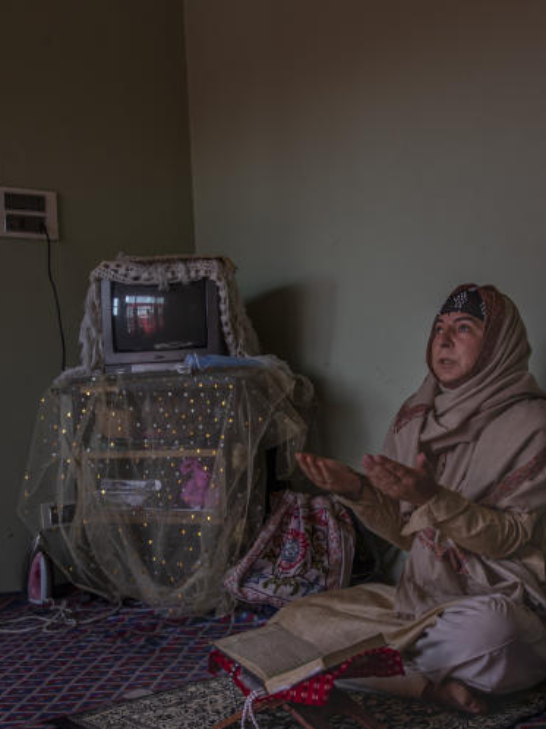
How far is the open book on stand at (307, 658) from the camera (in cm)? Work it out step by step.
Edge pixels: (214, 649), (388, 645)
Real size ≈ 40.3 cm
Size in the image = √((388 - 214)² + (649 - 645)²) = 174 px
Focal length ≈ 890 px
Depth = focal length × real size / size in the image = 890 × 40.3 / 174 = 206.1 cm
